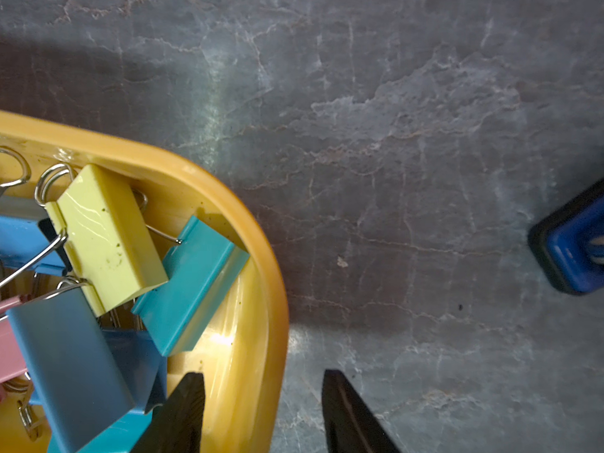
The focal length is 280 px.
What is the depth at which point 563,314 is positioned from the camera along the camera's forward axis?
16.2 centimetres

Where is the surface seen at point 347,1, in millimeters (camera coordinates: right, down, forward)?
(20, -99, 139)

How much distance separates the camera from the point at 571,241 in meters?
0.148

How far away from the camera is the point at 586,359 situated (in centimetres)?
16.5

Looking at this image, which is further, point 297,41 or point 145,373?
point 297,41

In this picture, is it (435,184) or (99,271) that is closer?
(99,271)

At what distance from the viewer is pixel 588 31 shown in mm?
153

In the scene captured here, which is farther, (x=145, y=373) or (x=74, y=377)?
(x=145, y=373)

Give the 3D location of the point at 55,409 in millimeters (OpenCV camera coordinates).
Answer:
(-82, 57, 80)

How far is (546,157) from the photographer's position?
155mm

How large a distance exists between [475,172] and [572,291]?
69 mm

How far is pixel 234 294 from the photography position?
0.454 feet

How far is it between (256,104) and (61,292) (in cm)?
11.6

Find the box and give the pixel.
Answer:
(273,297)

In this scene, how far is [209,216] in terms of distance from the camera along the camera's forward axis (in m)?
0.129

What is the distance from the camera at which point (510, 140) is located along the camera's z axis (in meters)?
0.153

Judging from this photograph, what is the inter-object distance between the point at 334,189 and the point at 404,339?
0.266 feet
